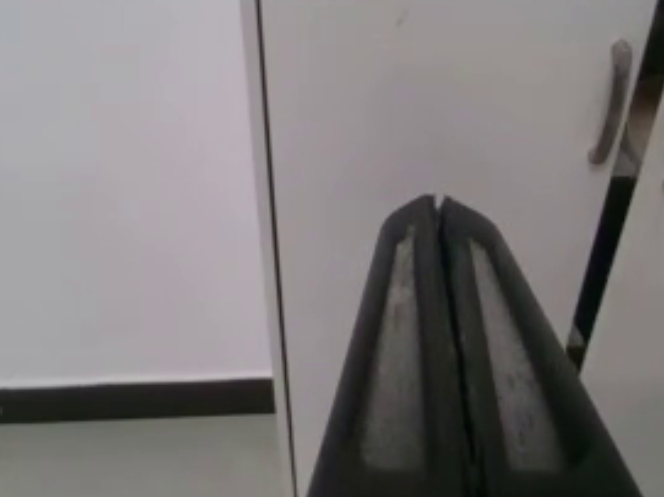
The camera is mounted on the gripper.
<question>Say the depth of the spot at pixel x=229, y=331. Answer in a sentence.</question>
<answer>It's 945 mm away.</answer>
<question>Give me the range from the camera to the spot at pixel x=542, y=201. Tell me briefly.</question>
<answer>Depth: 521 mm.</answer>
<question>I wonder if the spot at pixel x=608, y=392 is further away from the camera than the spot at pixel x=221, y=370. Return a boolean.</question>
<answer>false</answer>
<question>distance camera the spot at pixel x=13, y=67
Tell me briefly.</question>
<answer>Depth: 709 mm.</answer>
